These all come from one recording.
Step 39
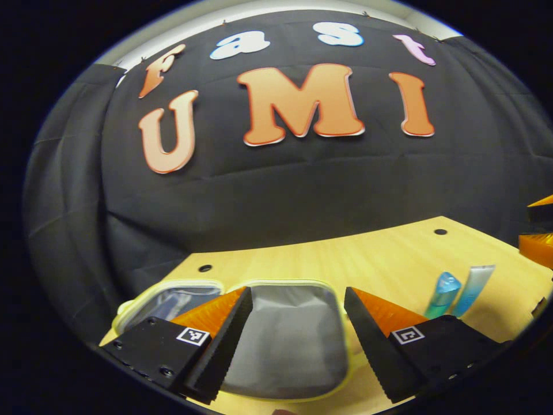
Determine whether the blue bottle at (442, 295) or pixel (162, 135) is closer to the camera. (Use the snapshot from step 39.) blue bottle at (442, 295)
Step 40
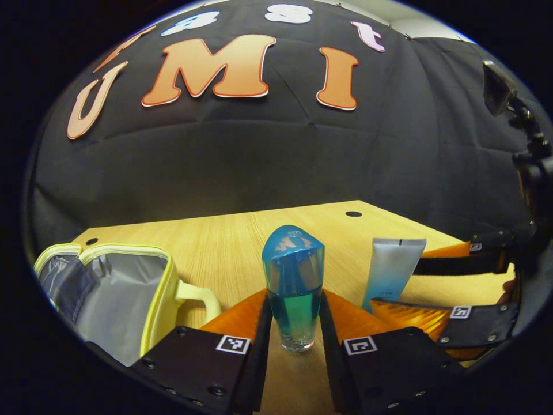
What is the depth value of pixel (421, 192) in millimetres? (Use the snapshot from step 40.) 530
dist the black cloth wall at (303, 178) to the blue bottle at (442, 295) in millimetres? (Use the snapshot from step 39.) 521
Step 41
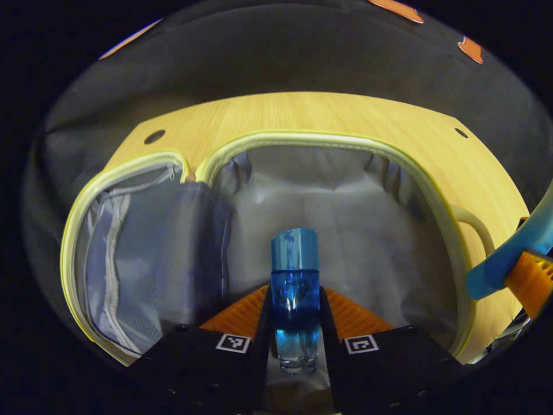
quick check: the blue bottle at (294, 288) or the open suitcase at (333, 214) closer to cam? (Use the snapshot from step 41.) blue bottle
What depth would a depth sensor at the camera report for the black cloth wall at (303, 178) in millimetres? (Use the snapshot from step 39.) 584
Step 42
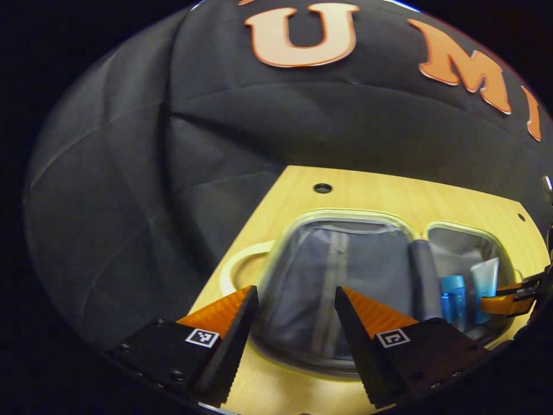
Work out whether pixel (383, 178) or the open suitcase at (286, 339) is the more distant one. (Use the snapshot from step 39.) pixel (383, 178)
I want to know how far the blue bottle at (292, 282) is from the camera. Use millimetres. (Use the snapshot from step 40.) 99
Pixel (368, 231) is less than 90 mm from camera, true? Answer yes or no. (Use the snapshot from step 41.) no
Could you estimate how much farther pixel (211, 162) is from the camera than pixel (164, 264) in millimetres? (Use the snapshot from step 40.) 269
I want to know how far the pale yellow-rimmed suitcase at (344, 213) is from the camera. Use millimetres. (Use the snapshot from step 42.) 321
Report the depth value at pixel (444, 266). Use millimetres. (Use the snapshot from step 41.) 108
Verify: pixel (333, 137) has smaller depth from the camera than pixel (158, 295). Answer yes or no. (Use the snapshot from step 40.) no
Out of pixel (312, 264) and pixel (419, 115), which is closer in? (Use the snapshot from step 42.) pixel (312, 264)
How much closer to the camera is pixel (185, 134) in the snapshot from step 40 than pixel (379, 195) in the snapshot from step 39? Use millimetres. 147
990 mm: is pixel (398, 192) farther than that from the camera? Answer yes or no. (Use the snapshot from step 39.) no
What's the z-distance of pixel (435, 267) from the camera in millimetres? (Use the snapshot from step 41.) 118
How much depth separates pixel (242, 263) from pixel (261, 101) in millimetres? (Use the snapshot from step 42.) 157
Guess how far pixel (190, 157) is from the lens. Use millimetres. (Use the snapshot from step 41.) 263
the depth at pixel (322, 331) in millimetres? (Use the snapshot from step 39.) 246
